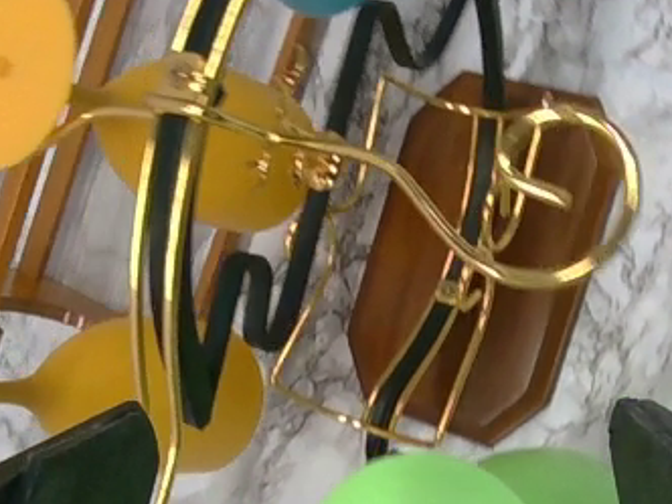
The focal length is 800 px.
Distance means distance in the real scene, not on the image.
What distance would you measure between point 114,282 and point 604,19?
40.1 cm

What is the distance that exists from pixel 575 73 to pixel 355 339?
0.702 feet

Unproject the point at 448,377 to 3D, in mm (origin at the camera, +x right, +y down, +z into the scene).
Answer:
(68, 76, 473)

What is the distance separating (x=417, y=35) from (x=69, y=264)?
1.083 feet

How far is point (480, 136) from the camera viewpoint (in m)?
0.45

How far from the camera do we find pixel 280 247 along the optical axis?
56.0cm

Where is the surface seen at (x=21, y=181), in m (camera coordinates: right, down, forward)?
(-0.170, -0.037, 0.455)

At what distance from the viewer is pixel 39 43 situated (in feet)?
0.96

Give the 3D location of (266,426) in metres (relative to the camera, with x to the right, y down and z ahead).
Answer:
(-0.048, 0.121, 0.550)

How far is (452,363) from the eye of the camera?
47.2 cm

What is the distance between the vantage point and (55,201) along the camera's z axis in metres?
0.66

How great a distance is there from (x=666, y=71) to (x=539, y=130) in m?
0.08

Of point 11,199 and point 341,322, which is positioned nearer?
point 11,199

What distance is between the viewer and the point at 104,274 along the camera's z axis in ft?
2.09

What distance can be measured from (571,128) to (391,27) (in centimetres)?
17.3

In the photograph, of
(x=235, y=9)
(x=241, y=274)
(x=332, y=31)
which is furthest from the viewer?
(x=332, y=31)

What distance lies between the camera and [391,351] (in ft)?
1.64

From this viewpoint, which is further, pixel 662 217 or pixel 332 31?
pixel 332 31

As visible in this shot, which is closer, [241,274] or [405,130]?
[241,274]

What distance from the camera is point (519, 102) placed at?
0.48 meters

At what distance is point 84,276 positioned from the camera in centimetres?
64.7

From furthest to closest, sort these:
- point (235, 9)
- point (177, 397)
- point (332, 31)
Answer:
1. point (332, 31)
2. point (177, 397)
3. point (235, 9)

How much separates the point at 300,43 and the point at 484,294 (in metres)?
0.22
